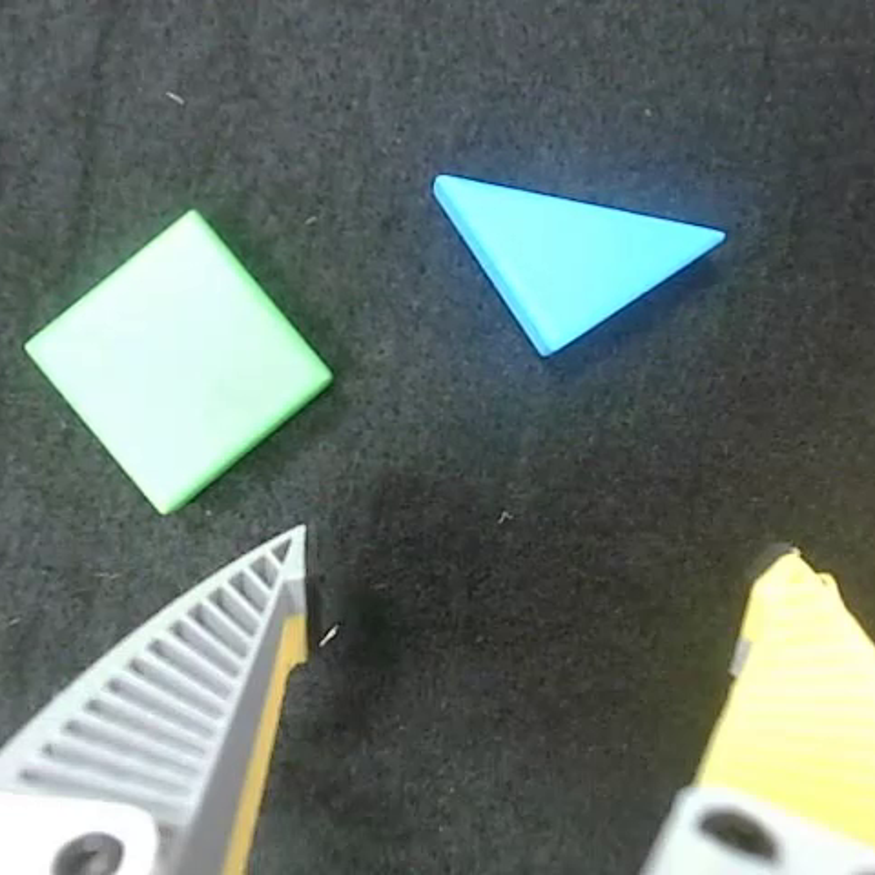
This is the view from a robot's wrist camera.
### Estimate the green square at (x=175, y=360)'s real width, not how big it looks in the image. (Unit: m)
Measured across, the green square at (x=175, y=360) comes to 0.035 m.

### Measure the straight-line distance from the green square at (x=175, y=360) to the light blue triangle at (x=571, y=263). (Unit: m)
In the real scene, the green square at (x=175, y=360) and the light blue triangle at (x=571, y=263) are separated by 0.065 m, point to point.

